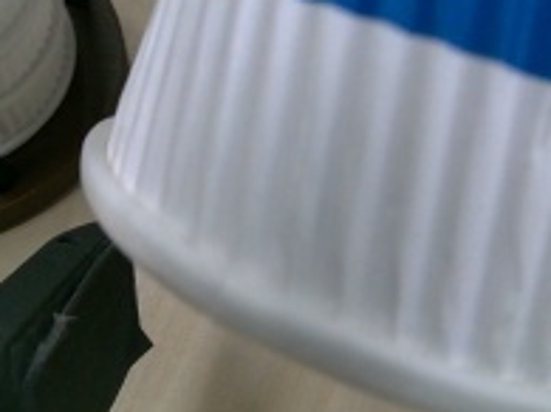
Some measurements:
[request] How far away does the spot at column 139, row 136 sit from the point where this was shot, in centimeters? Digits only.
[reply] 6.9
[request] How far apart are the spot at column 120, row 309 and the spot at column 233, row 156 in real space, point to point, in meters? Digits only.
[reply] 0.040
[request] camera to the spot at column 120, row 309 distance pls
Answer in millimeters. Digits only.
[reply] 91
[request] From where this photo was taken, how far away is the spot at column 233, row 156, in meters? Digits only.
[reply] 0.062
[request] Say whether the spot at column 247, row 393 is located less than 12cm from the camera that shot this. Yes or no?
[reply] no
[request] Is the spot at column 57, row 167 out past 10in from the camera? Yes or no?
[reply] no
